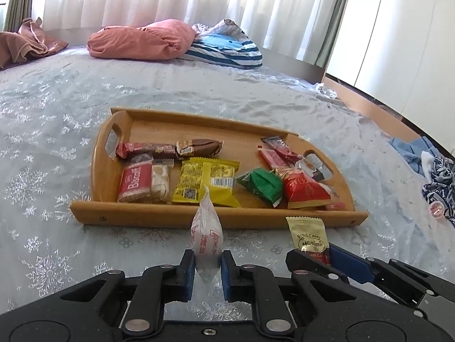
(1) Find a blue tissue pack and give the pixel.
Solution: I don't see any blue tissue pack in this image.
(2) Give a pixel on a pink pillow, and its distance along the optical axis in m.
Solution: (143, 41), 0.88 metres
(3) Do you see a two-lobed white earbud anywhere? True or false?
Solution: False
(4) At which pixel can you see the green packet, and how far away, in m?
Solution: (262, 184), 0.28 metres
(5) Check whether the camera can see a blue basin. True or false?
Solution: False
